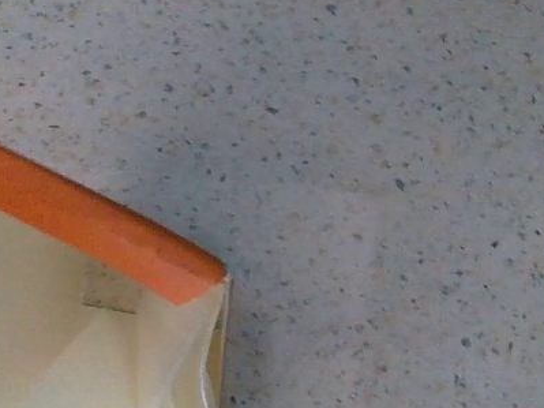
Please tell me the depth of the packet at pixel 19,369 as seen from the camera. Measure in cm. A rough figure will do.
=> Looks like 19 cm.
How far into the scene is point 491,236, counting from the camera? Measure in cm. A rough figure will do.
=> Its depth is about 22 cm.
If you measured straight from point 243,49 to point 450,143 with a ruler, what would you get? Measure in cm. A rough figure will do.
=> 9 cm or so.
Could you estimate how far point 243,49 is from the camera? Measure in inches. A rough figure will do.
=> It's about 8 in away.
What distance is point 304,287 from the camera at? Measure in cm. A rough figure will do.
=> 21 cm.
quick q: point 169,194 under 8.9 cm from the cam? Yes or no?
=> No
